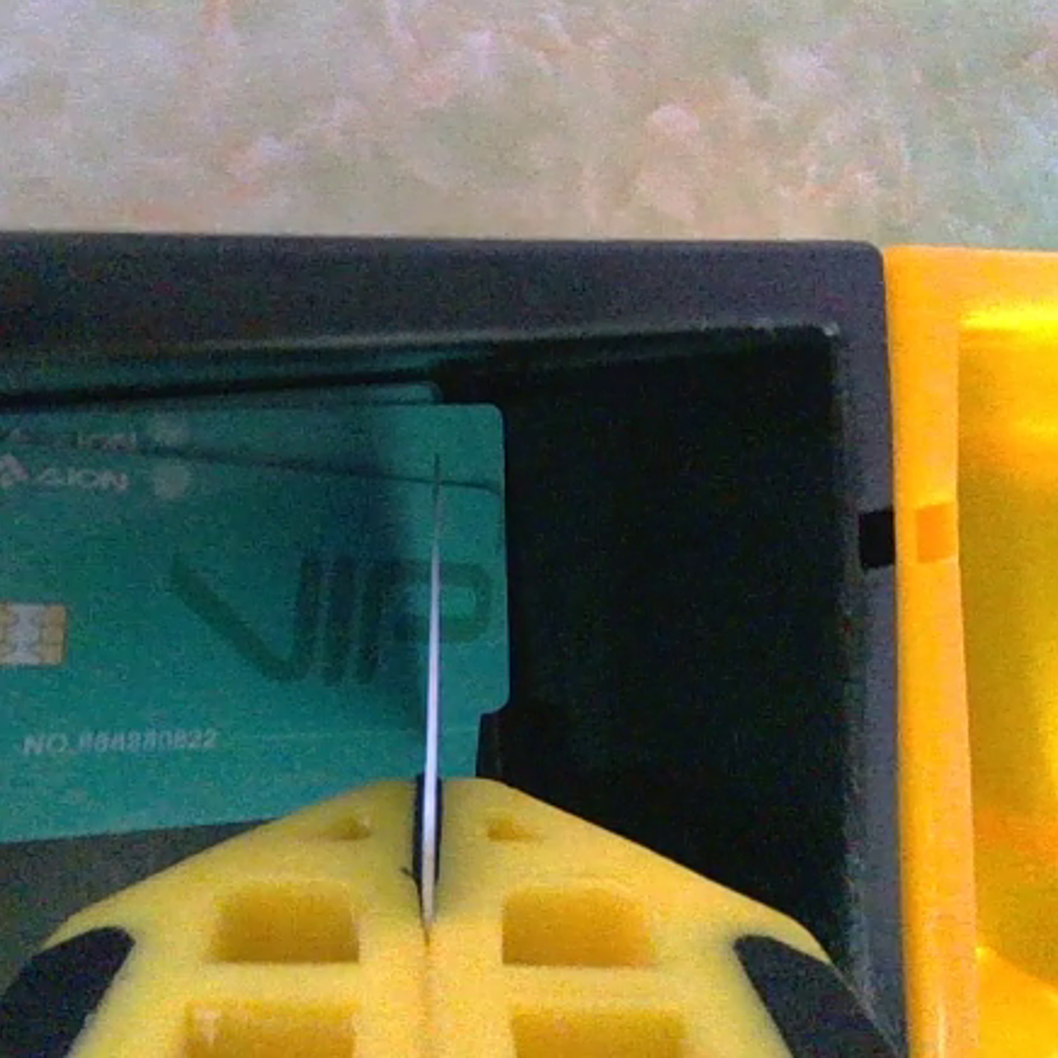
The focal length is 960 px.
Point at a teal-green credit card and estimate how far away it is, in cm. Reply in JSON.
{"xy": [183, 639], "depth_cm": 13.9}
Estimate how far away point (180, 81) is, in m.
0.150
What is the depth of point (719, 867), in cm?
12.9
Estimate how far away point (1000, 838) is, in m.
0.217
